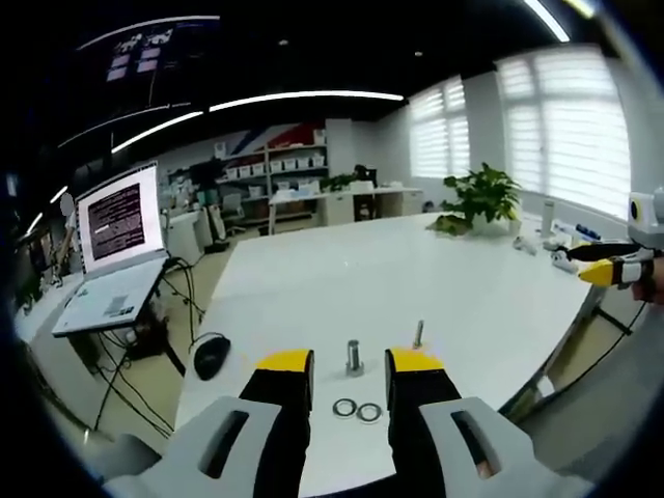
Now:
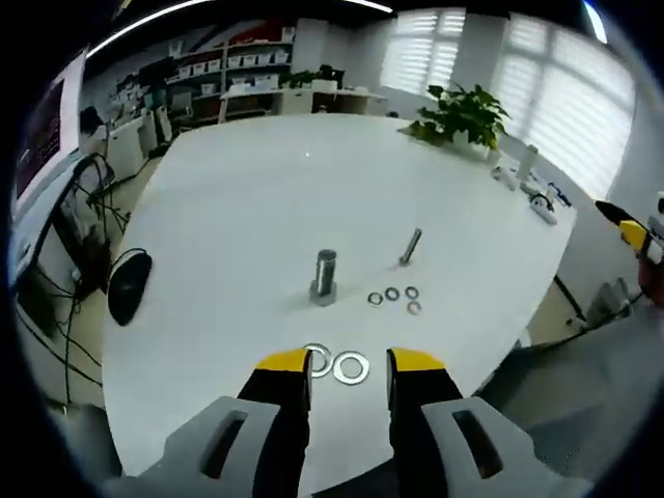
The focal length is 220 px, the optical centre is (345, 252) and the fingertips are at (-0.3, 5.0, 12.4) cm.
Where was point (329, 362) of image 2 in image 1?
[355, 410]
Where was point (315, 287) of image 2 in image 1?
[349, 365]
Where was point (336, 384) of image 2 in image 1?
[358, 424]
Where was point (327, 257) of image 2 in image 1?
[353, 344]
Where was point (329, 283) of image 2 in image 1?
[357, 361]
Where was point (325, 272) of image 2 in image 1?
[353, 354]
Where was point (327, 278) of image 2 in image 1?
[355, 358]
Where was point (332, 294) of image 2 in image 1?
[360, 368]
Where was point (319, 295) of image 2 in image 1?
[351, 369]
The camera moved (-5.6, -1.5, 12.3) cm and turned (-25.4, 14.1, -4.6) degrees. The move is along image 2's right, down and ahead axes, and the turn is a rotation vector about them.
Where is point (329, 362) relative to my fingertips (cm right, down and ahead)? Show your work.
In image 1: (355, 410)
Lens distortion: too large to triangulate
Depth ≈ 20.0 cm
Right of the camera ≈ -1.6 cm
Down from the camera ≈ 10.9 cm
Offset = (right, down, depth) − fingertips = (-1.6, 10.9, 20.0) − (-0.3, 5.0, 12.4) = (-1.3, 5.9, 7.6) cm
Is that point where the fingertips would close? no
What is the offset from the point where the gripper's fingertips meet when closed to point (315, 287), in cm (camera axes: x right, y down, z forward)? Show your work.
In image 1: (349, 365)
Lens distortion: too large to triangulate
Depth ≈ 23.5 cm
Right of the camera = (x − centre x) × depth / focal length = (315 − 345) × 23.5 / 220 = -3.2 cm
Down from the camera = (y − centre y) × depth / focal length = (287 − 252) × 23.5 / 220 = 3.7 cm
Offset = (right, down, depth) − fingertips = (-3.2, 3.7, 23.5) − (-0.3, 5.0, 12.4) = (-2.9, -1.3, 11.1) cm
Is that point where the fingertips would close? no
